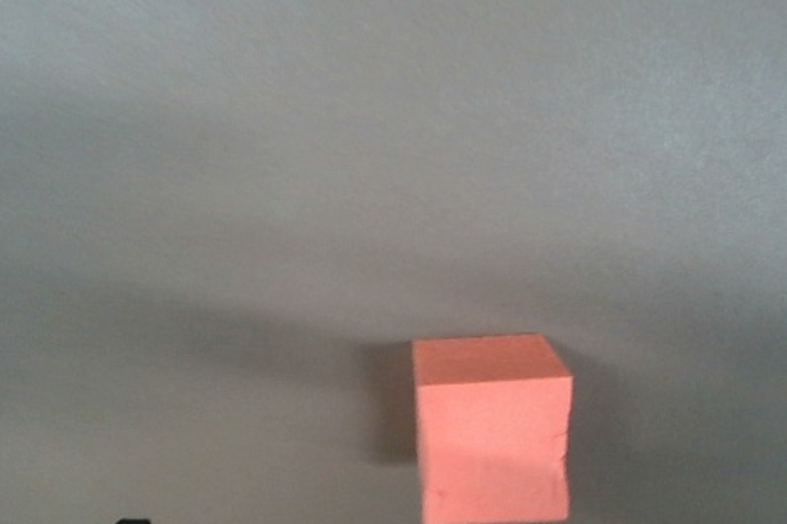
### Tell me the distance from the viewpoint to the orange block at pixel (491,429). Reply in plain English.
Somewhere near 242 millimeters.

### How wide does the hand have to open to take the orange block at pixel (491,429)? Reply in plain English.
Around 56 millimeters, I'd say.

